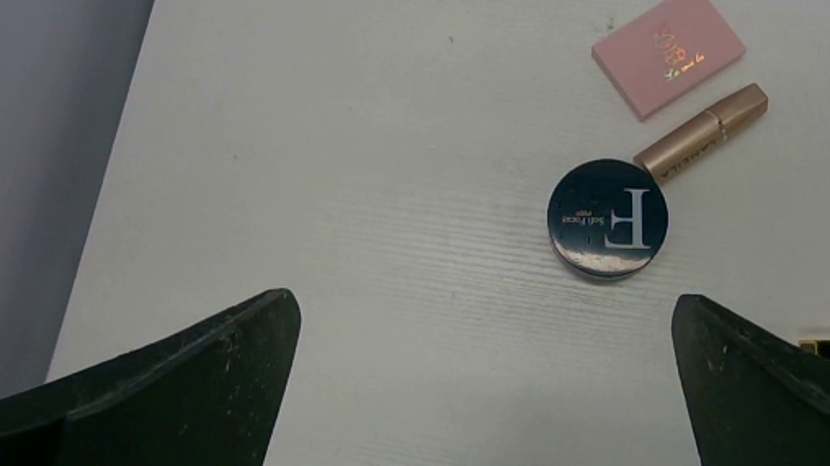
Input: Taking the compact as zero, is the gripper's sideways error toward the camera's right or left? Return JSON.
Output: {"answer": "left"}
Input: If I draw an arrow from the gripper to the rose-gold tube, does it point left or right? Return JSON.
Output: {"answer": "right"}
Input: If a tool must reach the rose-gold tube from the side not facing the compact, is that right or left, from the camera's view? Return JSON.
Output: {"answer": "right"}
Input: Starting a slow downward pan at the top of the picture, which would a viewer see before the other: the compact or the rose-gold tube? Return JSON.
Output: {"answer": "the rose-gold tube"}
